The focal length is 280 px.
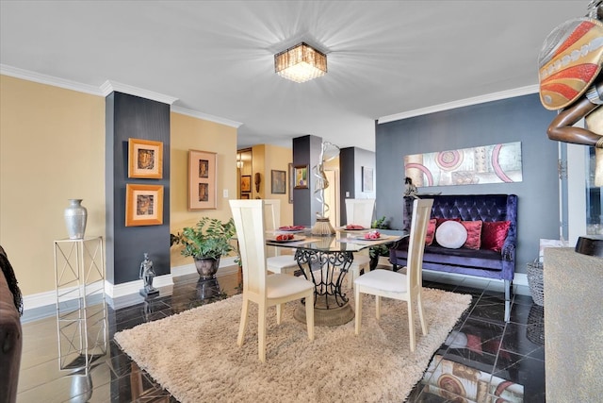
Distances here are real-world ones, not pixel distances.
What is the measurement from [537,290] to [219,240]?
362 centimetres

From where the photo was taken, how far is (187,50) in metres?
2.47

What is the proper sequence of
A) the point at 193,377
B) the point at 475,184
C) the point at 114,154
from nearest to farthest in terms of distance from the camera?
the point at 193,377 → the point at 114,154 → the point at 475,184

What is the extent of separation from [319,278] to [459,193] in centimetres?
228

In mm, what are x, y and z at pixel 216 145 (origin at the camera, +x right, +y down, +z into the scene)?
(-1379, -899, 4547)

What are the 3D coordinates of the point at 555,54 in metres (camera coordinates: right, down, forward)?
(0.74, -0.43, 0.82)

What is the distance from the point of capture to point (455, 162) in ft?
13.0

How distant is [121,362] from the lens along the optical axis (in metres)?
1.88

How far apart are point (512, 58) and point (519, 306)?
2410 millimetres

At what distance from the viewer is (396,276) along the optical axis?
2219mm

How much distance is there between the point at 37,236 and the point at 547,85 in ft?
13.5

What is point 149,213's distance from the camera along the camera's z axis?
3432mm

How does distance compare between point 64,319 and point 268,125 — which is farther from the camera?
point 268,125

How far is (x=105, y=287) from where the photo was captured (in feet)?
10.9

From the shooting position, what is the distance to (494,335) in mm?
2199

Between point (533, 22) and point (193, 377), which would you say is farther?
point (533, 22)

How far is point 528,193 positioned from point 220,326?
383 centimetres

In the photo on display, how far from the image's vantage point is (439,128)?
4094 mm

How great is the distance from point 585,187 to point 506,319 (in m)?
1.46

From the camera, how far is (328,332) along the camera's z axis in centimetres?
221

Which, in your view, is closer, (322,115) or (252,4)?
(252,4)

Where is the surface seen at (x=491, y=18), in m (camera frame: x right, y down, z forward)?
(1.39, -1.33, 2.05)

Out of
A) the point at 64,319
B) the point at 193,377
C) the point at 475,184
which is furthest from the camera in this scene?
the point at 475,184
